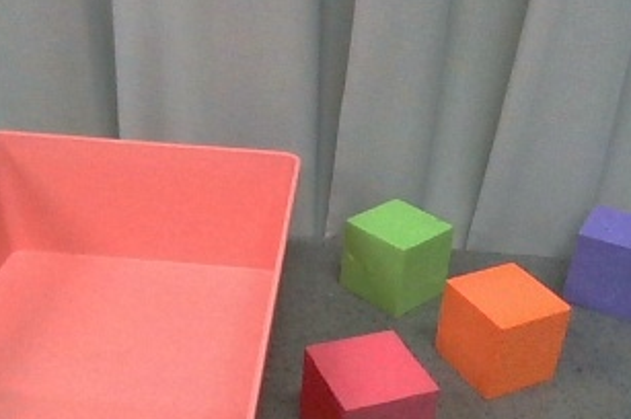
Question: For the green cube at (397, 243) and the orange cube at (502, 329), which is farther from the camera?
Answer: My answer is the green cube.

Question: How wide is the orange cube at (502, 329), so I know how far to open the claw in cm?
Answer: Just about 8.4 cm.

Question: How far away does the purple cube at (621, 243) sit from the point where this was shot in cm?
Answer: The depth is 63.0 cm.

